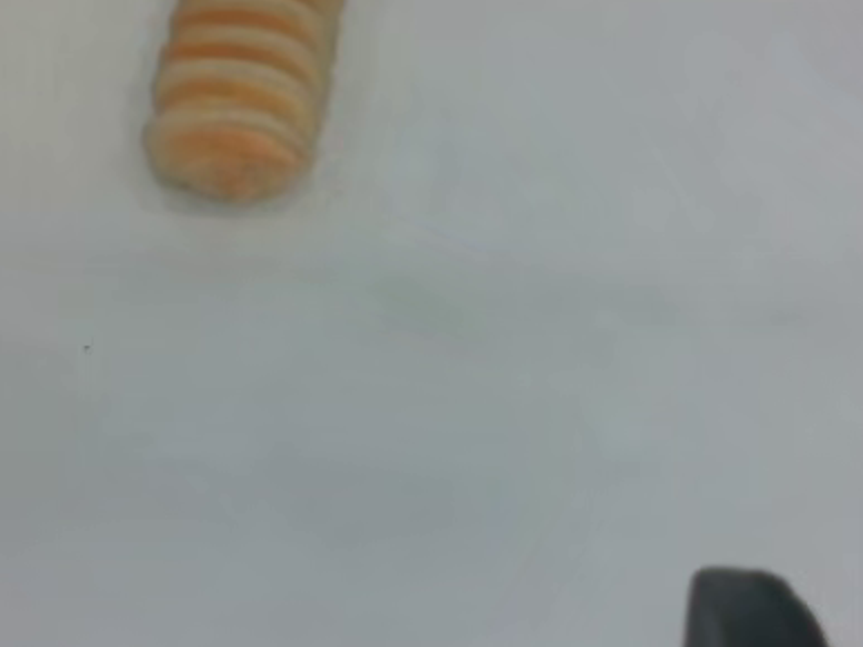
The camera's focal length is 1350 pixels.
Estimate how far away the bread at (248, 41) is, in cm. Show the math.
Actual size ≈ 6.0 cm
Edges: (173, 27), (330, 58)
Size in pixels = √((330 - 173)² + (58 - 27)²) = 160 px
Depth = focal length × actual size / size in pixels = 1350 × 6.0 / 160 = 50.6 cm
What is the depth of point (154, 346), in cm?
47.5
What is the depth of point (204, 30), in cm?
49.5
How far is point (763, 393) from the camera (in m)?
0.483
